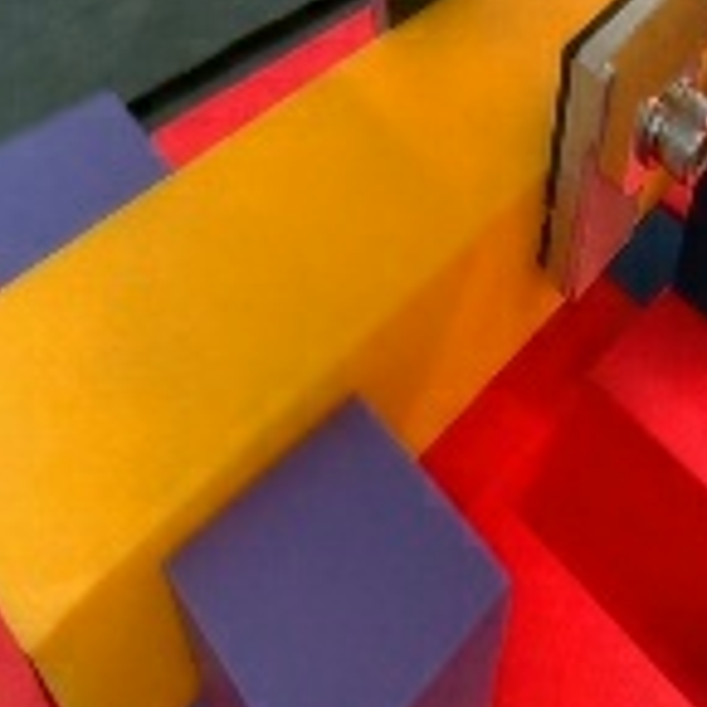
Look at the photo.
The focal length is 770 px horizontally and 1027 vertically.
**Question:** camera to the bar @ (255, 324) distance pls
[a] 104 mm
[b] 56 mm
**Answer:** [a] 104 mm

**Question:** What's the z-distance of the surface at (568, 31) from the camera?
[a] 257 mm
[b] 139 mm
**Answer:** [b] 139 mm

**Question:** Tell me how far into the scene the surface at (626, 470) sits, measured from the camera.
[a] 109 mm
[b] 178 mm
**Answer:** [b] 178 mm

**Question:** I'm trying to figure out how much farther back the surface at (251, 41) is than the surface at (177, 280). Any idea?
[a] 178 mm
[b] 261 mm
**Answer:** [b] 261 mm

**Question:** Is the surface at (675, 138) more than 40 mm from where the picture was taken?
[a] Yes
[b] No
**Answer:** [a] Yes

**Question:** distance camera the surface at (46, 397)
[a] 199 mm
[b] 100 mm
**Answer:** [b] 100 mm

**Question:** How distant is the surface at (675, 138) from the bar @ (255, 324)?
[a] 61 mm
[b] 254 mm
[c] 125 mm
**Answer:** [a] 61 mm

